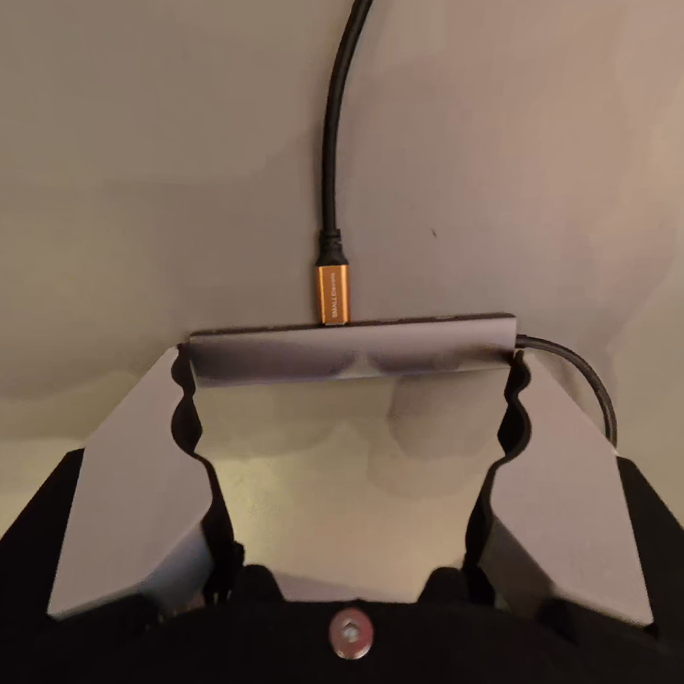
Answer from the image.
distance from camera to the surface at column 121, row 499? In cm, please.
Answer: 6.9 cm
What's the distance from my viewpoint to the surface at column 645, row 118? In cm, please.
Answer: 12.9 cm
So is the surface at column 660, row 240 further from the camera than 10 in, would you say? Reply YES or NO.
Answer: NO
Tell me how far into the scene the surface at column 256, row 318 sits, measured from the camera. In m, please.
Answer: 0.145 m
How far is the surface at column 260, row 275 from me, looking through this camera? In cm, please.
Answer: 14.0 cm
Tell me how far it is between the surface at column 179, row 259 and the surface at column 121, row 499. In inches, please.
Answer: 3.6 in
